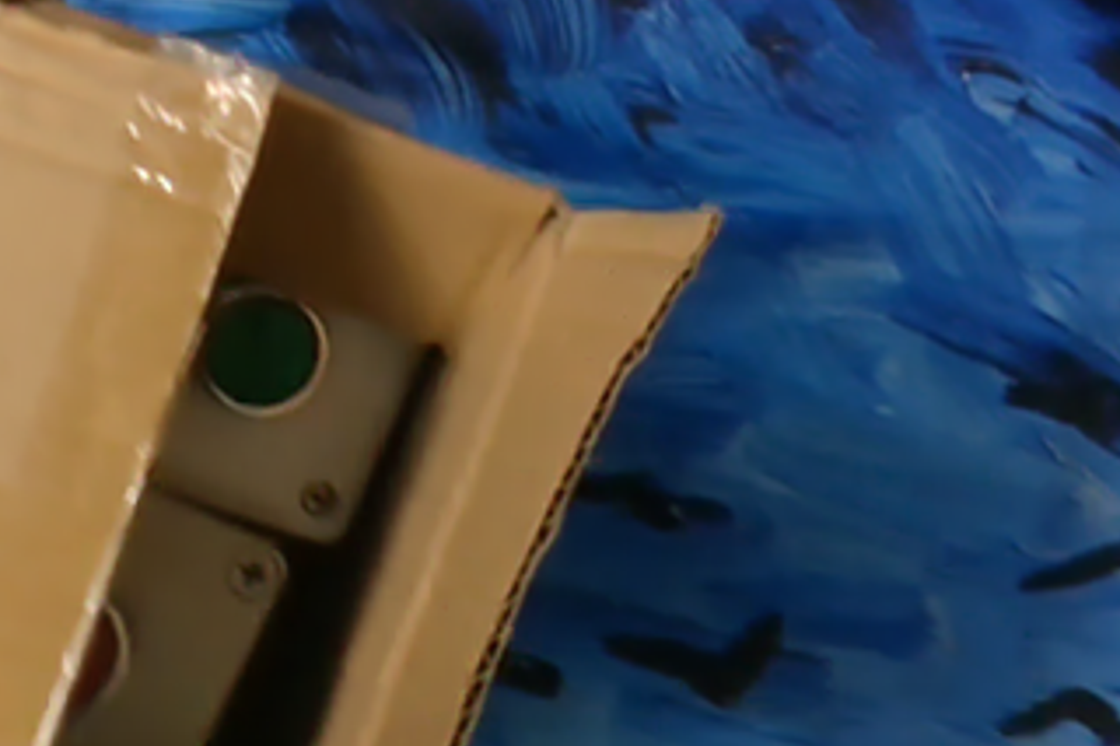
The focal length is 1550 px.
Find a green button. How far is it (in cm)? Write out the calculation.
Location: (260, 351)
Opposite edges: (246, 412), (280, 294)
Size in pixels = sqrt((280 - 246)**2 + (412 - 294)**2) = 123 px
Actual size ~ 2.7 cm
Distance from the camera = focal length * actual size / size in pixels = 1550 * 2.7 / 123 = 34.0 cm
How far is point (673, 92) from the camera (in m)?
0.42
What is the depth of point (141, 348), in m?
0.27
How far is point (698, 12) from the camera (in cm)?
42.0
